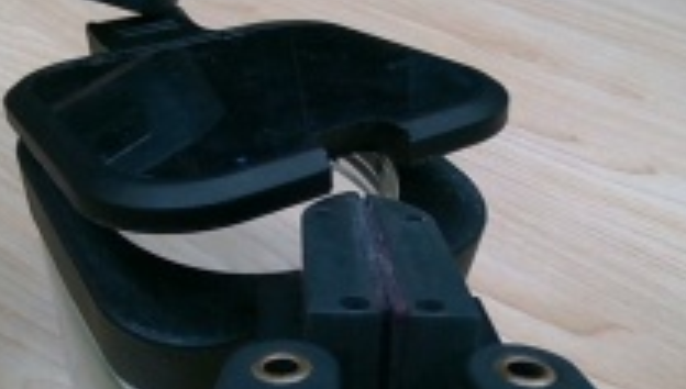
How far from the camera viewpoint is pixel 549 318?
0.23 meters

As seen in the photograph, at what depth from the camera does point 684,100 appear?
1.152 feet

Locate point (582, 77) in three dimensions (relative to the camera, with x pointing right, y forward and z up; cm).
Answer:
(11.6, 35.8, 5.7)

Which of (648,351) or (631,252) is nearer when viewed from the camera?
(648,351)

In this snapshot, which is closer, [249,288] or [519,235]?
[249,288]

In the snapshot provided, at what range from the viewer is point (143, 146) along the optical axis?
0.404ft

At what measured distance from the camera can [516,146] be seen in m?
0.30

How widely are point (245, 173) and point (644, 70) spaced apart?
1.020 ft

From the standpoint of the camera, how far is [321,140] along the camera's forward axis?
11.0 cm

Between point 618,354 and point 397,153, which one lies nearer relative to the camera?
point 397,153

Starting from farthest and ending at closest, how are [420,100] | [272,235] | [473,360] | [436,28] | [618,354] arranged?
1. [436,28]
2. [272,235]
3. [618,354]
4. [420,100]
5. [473,360]

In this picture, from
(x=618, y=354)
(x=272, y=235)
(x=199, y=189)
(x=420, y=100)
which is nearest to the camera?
(x=199, y=189)

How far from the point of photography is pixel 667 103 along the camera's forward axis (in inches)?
13.60

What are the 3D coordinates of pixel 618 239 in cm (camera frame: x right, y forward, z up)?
(9.8, 26.2, -1.6)

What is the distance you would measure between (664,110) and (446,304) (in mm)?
300

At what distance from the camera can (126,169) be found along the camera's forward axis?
4.60 inches

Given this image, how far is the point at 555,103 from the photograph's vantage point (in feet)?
1.09

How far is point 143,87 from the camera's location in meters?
0.14

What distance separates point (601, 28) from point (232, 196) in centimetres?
34.5

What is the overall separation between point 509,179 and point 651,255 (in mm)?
58

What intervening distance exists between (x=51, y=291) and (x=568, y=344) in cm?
15.8

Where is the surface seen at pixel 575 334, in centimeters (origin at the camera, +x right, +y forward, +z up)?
(7.1, 22.2, -4.3)

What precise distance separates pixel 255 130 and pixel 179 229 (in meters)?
0.02
